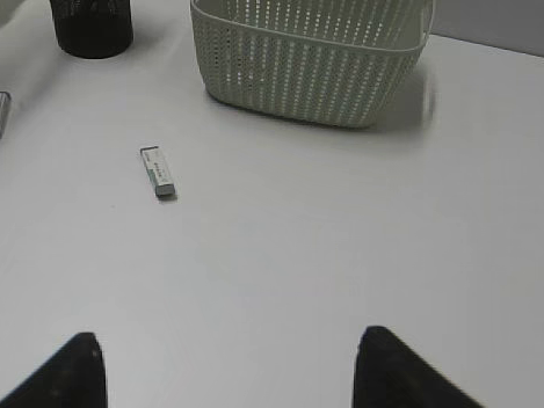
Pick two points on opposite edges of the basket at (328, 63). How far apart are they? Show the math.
Physical span ≈ 18.7 cm
Edges: (198, 63), (415, 63)
Span in pixels = 415 - 198 = 217 px
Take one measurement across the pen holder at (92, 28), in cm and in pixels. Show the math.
Physical span ≈ 7.3 cm
Edges: (56, 29), (131, 29)
Span in pixels = 131 - 56 = 75 px
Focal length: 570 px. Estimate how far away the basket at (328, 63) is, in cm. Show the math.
Depth = focal length · physical span / span in pixels = 570 · 18.7 / 217 = 49.1 cm
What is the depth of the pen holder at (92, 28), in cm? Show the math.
Depth = focal length · physical span / span in pixels = 570 · 7.3 / 75 = 55.5 cm
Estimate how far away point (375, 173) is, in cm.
49.9
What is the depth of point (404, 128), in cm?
54.1
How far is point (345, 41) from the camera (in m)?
0.60
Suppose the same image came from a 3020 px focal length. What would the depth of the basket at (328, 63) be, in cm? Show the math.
Depth = focal length · physical span / span in pixels = 3020 · 18.7 / 217 = 260.2 cm
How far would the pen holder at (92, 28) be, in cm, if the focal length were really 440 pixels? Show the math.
Depth = focal length · physical span / span in pixels = 440 · 7.3 / 75 = 42.8 cm
